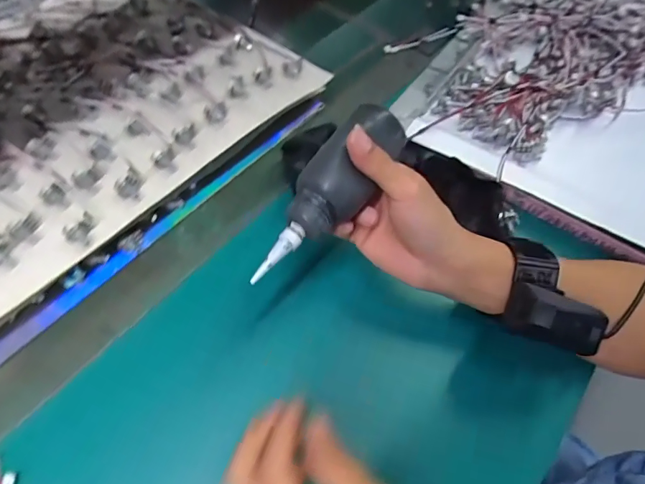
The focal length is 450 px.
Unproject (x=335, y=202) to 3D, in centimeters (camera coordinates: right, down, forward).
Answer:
(0.9, -2.6, 29.3)

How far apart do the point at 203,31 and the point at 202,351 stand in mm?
354

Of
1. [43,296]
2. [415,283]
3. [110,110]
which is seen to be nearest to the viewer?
[415,283]

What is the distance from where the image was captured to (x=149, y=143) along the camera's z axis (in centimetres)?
39.7

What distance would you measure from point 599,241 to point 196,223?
36.8 centimetres

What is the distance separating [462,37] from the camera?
1.763 feet

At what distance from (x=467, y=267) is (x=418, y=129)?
183 mm

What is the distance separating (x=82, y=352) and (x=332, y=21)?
1.764ft

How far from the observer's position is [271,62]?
1.522 ft

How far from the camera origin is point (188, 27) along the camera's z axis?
19.92 inches

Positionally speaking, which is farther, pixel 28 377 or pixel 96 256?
pixel 96 256

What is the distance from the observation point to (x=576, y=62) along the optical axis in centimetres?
52.5

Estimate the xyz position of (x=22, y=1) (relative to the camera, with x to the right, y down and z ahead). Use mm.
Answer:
(-361, -290, 537)

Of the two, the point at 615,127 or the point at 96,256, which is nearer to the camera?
the point at 96,256

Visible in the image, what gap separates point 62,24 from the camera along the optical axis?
0.501m

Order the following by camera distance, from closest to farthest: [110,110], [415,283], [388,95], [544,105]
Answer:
[415,283] → [110,110] → [544,105] → [388,95]

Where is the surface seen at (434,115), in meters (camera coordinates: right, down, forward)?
(0.122, -0.137, 0.484)

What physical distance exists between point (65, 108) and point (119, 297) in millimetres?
186

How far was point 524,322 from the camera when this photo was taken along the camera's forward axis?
27.7cm

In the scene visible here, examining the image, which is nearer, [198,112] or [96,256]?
[96,256]

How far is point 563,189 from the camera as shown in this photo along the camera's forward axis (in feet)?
1.841

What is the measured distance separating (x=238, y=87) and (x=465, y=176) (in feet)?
0.772

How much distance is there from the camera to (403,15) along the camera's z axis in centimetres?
75.0
